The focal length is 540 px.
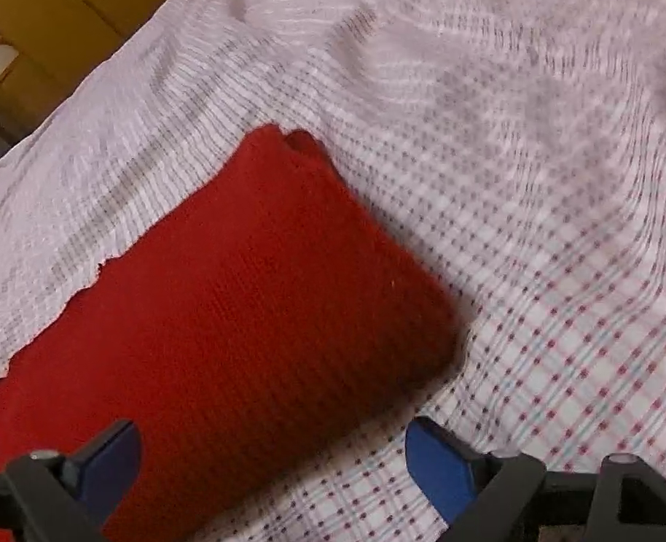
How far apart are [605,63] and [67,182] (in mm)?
645

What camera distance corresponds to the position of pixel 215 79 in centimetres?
45.2

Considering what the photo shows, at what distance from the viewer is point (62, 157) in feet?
2.547

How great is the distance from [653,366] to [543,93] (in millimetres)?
140

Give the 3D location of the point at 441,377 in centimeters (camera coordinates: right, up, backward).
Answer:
(3.3, -3.1, -15.8)

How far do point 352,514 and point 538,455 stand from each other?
5.7 cm

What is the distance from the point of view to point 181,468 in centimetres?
16.1

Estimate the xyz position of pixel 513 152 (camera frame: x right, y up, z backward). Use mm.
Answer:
(69, 45, -196)

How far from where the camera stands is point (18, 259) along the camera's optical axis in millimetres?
581

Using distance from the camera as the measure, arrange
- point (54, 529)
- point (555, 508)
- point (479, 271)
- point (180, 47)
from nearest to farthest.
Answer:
point (54, 529)
point (555, 508)
point (479, 271)
point (180, 47)

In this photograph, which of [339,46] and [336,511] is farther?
[339,46]

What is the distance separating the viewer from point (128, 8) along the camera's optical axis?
7.461ft

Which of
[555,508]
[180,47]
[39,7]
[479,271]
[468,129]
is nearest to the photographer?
[555,508]

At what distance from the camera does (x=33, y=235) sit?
60.5 cm

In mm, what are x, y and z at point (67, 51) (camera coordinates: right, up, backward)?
(-1271, 1105, -2276)

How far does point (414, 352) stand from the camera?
0.155m

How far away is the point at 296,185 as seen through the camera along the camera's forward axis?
194 millimetres

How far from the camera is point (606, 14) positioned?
0.726ft

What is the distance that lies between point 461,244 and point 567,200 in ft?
0.133

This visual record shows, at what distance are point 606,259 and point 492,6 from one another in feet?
0.650

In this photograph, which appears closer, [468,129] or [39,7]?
[468,129]

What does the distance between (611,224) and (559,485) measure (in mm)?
95

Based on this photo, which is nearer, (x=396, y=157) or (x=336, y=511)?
(x=336, y=511)
